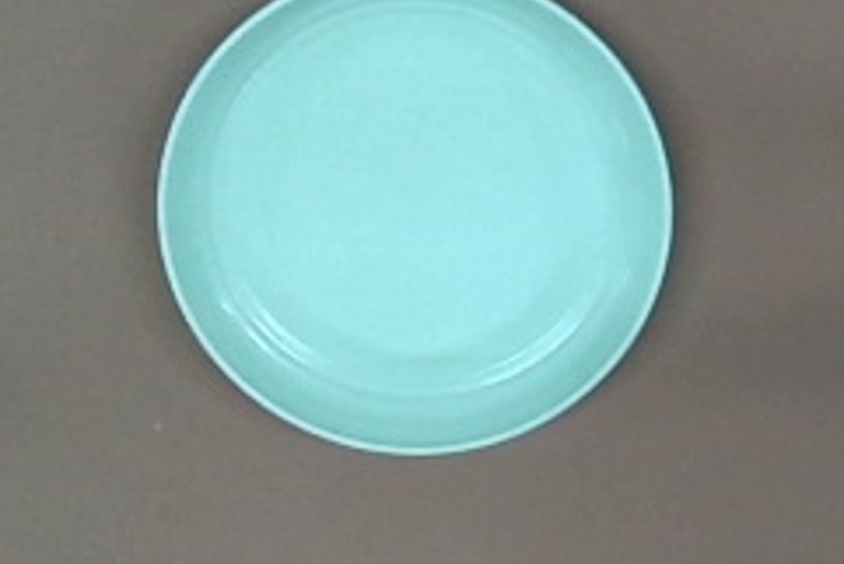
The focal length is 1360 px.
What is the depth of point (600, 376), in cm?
54.8
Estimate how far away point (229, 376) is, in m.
0.574
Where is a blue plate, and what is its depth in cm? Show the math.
Location: (411, 180)
Endpoints: (236, 29), (590, 383)
Apparent size = sqrt((590 - 236)^2 + (383 - 29)^2) = 501 px
Physical size ≈ 19.7 cm
Distance = focal length * physical size / apparent size = 1360 * 19.7 / 501 = 53.5 cm
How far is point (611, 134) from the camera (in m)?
0.531
